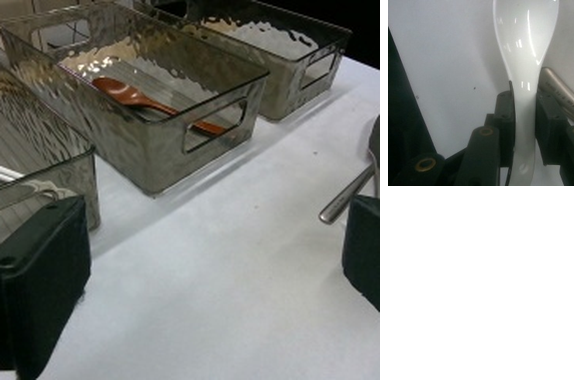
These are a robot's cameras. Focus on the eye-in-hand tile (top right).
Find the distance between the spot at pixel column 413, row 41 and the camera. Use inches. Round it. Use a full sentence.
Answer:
Looking through the camera, the spot at pixel column 413, row 41 is about 7 inches away.
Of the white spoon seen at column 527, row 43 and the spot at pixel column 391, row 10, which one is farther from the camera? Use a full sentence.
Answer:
Of the two, the spot at pixel column 391, row 10 and the white spoon seen at column 527, row 43, the farther is the spot at pixel column 391, row 10.
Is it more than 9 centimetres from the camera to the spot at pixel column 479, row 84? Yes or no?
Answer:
yes
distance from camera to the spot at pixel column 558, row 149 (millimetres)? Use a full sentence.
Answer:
The camera sees the spot at pixel column 558, row 149 at a depth of 65 millimetres.
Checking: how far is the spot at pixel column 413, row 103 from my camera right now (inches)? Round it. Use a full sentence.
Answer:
In camera coordinates, the spot at pixel column 413, row 103 has a depth of 6 inches.
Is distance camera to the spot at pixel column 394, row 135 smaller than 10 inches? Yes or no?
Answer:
yes
